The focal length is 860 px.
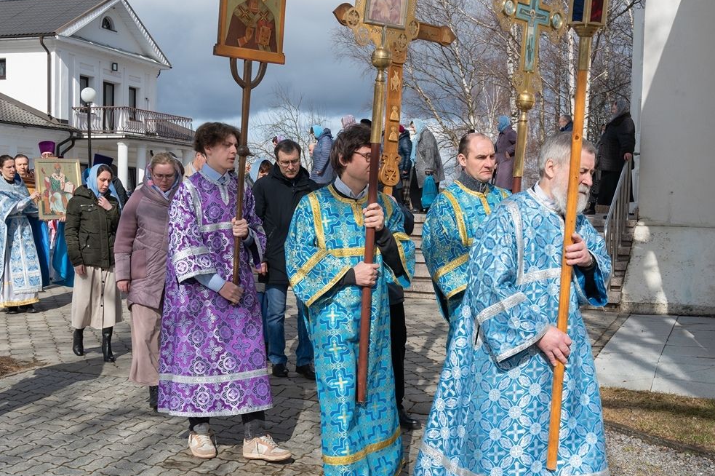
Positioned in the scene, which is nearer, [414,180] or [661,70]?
[661,70]

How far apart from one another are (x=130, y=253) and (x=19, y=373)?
6.46 feet

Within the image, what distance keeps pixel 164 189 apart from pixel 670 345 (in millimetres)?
5291

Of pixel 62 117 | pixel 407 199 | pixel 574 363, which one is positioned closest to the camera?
pixel 574 363

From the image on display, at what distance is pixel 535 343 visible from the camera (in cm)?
353

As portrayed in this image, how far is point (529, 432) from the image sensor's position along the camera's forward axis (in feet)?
11.6

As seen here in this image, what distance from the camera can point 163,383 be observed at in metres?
5.14

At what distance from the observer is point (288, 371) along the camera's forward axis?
756cm

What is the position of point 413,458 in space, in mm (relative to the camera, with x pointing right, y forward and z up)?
(339, 5173, -1337)

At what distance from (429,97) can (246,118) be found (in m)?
23.0

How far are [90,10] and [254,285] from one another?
33.0m

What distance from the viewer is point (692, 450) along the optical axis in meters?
5.33

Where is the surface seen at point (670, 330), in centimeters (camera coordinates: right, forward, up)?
(346, 948, -102)

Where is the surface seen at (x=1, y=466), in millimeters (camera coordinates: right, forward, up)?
(-2064, 4915, -1325)

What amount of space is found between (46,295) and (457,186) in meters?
9.75

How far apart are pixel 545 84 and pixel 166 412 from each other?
23.4 m

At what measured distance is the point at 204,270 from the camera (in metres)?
4.98

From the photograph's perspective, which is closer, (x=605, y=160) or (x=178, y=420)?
(x=178, y=420)

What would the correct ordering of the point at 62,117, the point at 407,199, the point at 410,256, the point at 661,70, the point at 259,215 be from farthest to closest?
the point at 62,117, the point at 407,199, the point at 661,70, the point at 259,215, the point at 410,256

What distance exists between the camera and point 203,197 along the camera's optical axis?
5.11 m

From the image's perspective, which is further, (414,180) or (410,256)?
(414,180)

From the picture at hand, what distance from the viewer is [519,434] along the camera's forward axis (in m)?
3.55

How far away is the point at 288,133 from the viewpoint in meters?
37.7
